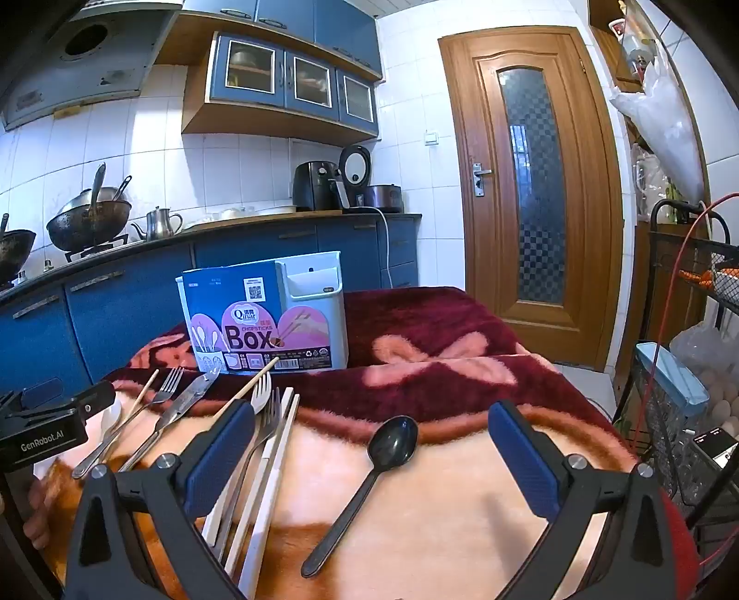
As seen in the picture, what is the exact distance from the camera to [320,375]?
269mm

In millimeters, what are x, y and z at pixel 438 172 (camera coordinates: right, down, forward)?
(374, -814, 1375)

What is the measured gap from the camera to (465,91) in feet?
3.53

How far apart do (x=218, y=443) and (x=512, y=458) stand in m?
0.10

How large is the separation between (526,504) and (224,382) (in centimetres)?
28.2

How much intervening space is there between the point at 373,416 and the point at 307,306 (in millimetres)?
122

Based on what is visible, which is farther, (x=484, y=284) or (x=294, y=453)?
(x=484, y=284)

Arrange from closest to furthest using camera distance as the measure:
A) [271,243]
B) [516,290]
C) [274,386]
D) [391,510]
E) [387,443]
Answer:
[391,510] → [387,443] → [274,386] → [271,243] → [516,290]

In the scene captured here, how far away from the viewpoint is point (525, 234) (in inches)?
47.58

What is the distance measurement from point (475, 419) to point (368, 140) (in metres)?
1.80

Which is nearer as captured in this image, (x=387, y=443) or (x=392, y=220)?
(x=387, y=443)

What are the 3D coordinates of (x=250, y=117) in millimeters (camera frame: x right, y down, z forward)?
(-528, -893, 929)

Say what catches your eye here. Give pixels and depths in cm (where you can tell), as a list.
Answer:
- wire rack [708,256]
- black spoon [370,476]: 14.3 cm
- wooden door [531,185]: 110.2 cm

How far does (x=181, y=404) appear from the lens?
0.21 metres

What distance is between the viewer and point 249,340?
27.0 centimetres

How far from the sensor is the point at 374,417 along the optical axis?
0.667ft

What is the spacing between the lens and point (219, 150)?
3.347 feet

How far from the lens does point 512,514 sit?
0.346 feet
